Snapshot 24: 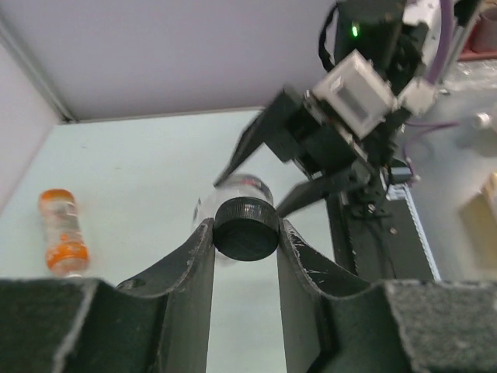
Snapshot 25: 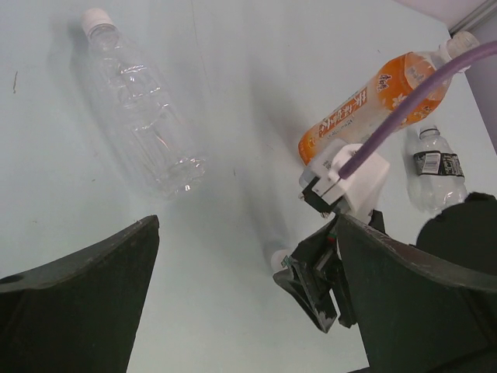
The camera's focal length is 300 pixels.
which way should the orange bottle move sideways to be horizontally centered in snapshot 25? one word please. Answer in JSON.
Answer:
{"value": "left"}
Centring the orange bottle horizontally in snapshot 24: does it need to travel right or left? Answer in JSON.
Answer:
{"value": "right"}
